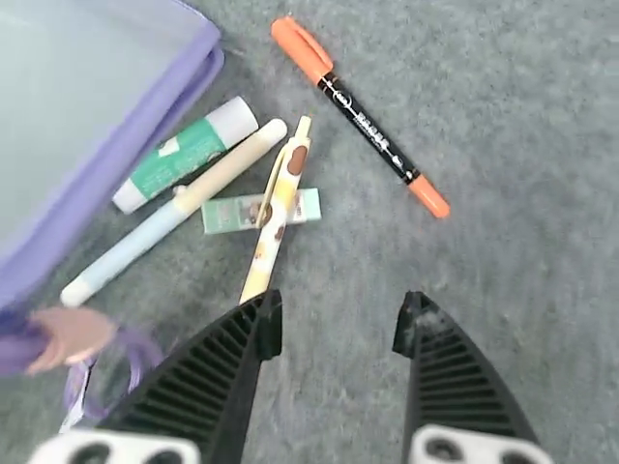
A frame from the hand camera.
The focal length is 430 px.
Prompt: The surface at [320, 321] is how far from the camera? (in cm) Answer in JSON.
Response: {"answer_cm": 23.0}

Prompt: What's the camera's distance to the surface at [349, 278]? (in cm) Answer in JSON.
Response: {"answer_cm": 23.4}

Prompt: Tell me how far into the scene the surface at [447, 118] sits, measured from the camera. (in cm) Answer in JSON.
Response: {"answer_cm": 25.1}

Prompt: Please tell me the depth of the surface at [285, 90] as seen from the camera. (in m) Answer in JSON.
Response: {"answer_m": 0.244}

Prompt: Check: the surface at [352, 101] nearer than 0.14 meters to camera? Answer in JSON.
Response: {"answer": false}

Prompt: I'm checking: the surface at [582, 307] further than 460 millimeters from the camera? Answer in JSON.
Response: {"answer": false}

